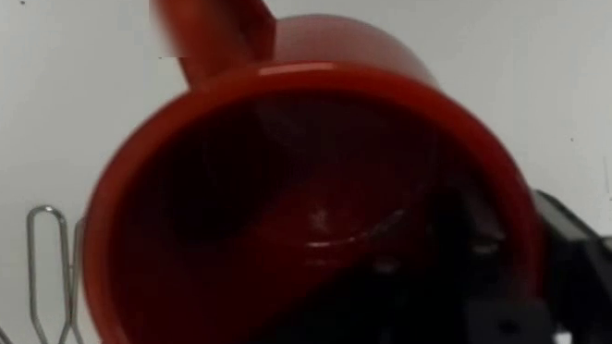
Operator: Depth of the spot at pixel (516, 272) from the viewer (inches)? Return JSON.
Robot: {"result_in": 5}
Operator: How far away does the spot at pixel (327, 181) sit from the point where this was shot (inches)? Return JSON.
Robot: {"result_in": 8}
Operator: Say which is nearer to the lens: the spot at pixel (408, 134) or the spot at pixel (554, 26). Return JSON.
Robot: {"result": "spot at pixel (408, 134)"}
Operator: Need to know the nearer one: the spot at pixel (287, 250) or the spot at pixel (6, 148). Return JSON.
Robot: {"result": "spot at pixel (287, 250)"}
